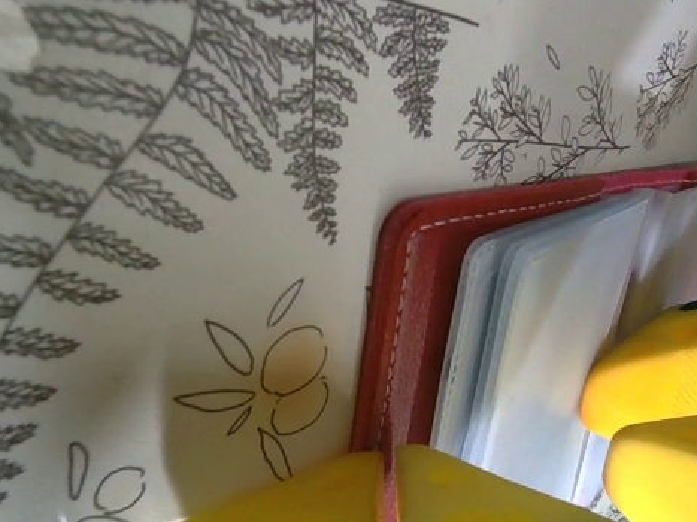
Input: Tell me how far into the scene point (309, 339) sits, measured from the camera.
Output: 7.6 cm.
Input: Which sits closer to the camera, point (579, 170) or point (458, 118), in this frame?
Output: Point (458, 118).
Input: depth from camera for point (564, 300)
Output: 11.0 cm.
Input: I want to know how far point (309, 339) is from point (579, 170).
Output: 6.7 cm.
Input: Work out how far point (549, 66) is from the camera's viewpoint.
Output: 9.2 cm.
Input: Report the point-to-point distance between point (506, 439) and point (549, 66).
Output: 6.9 cm.
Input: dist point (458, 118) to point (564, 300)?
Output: 4.8 cm.
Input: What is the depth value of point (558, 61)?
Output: 9.3 cm.
